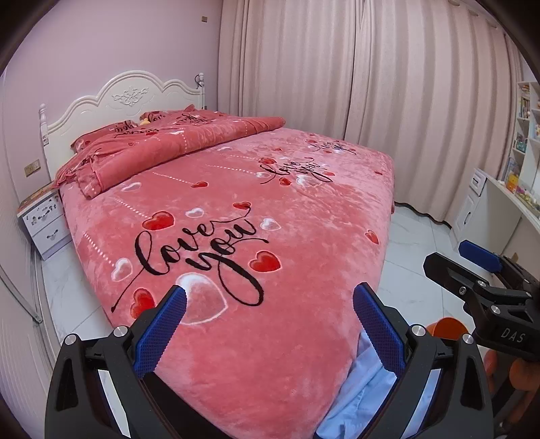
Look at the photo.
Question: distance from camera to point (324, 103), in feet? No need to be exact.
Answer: Roughly 5 ft from the viewpoint.

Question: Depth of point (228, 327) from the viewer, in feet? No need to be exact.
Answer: 1 ft, roughly.

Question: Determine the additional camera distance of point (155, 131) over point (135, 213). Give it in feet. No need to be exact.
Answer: That's about 2 ft.

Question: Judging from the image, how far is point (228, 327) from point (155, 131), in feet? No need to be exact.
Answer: They're about 4 ft apart.

